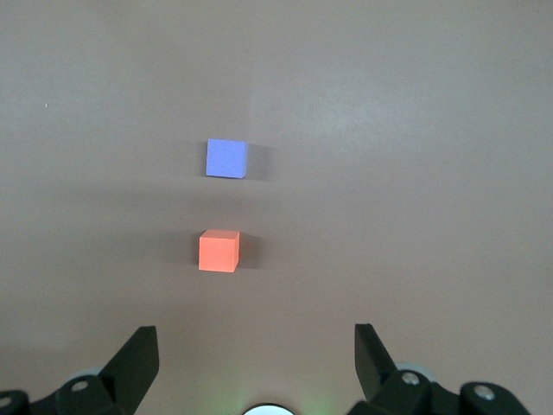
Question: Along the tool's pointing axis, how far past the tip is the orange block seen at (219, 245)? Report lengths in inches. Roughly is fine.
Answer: 16 in

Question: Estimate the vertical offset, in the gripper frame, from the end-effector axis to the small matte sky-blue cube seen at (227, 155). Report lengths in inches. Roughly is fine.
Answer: 4 in up

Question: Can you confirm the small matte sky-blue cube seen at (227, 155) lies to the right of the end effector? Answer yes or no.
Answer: No

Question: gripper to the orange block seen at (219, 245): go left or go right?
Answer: Left

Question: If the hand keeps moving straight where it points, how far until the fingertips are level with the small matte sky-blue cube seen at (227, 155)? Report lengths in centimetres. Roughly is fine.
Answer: 40 cm

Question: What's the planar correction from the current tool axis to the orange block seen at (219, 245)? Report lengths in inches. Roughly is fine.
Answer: 3 in left / 2 in down

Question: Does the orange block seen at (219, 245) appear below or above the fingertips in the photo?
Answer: Above

